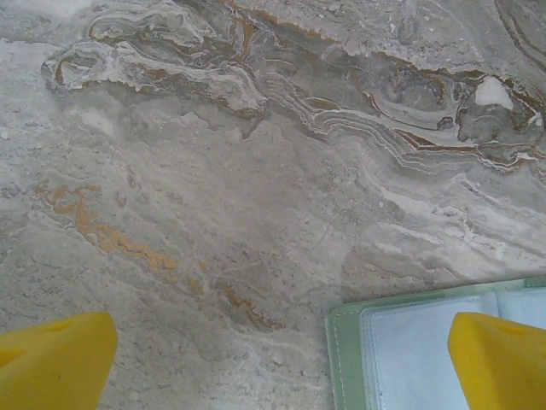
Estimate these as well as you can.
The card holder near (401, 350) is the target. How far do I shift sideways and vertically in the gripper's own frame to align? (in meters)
Right 0.055 meters and down 0.054 meters
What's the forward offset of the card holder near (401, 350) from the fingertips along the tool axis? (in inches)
1.6 inches
